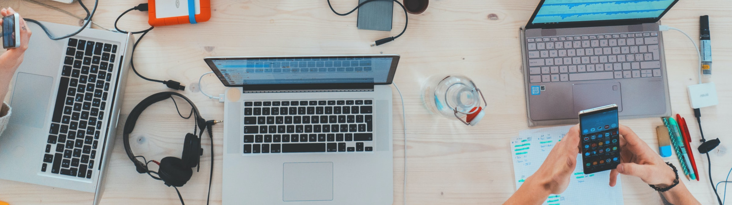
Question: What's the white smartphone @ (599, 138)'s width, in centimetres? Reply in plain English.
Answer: The physical width of the white smartphone @ (599, 138) comes out to 7.7 centimetres.

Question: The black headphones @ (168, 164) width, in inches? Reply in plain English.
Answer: The true width of the black headphones @ (168, 164) is 6.7 inches.

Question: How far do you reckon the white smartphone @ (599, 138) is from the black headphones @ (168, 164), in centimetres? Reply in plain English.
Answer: distance from the white smartphone @ (599, 138) to the black headphones @ (168, 164) is roughly 84.4 centimetres

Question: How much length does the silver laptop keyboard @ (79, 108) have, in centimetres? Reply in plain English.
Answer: End to end, the silver laptop keyboard @ (79, 108) spans about 27.0 centimetres.

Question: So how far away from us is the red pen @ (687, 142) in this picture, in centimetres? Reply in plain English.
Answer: The red pen @ (687, 142) lies at roughly 93.0 centimetres from the camera.

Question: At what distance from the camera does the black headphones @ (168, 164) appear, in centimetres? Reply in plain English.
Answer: The black headphones @ (168, 164) lies at roughly 86.3 centimetres from the camera.

